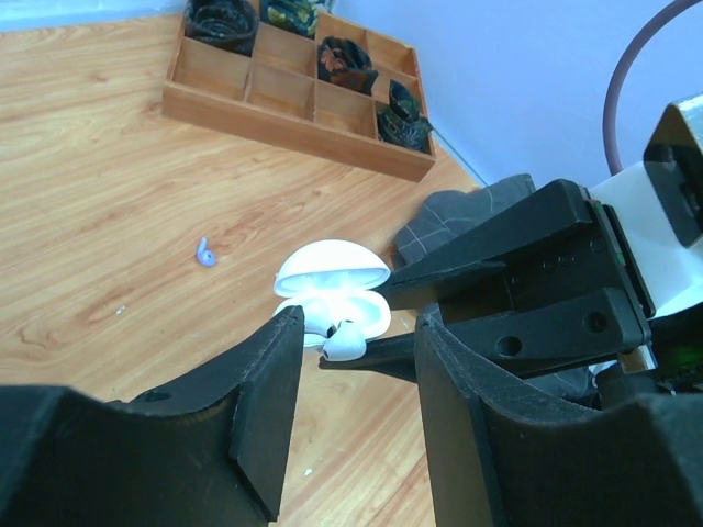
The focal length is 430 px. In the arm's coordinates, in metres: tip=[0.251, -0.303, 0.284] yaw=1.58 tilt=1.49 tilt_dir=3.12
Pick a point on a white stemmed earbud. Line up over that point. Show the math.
White stemmed earbud: pixel (345, 345)
Where the gripper would land: (333, 346)
Offset right in the image ≈ 0.006 m
Offset up in the image ≈ 0.002 m
Image right, in the arm's axes = (cos(yaw), sin(yaw)) = (cos(1.58), sin(1.58)) = (-0.009, 1.000)
Image up, in the arm's axes = (-sin(yaw), cos(yaw)) = (-1.000, -0.009)
Move = offset right * image right + offset up * image up = 0.006 * (-0.009, 1.000) + 0.002 * (-1.000, -0.009) = (-0.002, 0.006) m
Goal = tip + move = (0.251, -0.303) + (-0.002, 0.006) = (0.249, -0.297) m
Distance to move = sqrt((-0.002)^2 + 0.006^2) = 0.006 m
Lined up to begin with (within 0.02 m)? 0.006 < 0.02, so yes
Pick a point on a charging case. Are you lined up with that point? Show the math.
Charging case: pixel (333, 271)
Where the gripper would land: (333, 346)
Offset right in the image ≈ -0.008 m
Offset up in the image ≈ 0.022 m
Image right, in the arm's axes = (cos(yaw), sin(yaw)) = (cos(1.58), sin(1.58)) = (-0.009, 1.000)
Image up, in the arm's axes = (-sin(yaw), cos(yaw)) = (-1.000, -0.009)
Move = offset right * image right + offset up * image up = -0.008 * (-0.009, 1.000) + 0.022 * (-1.000, -0.009) = (-0.022, -0.008) m
Goal = tip + move = (0.251, -0.303) + (-0.022, -0.008) = (0.229, -0.311) m
Distance to move = sqrt((-0.022)^2 + (-0.008)^2) = 0.023 m
Lined up (within 0.02 m)? 0.023 >= 0.02, so no
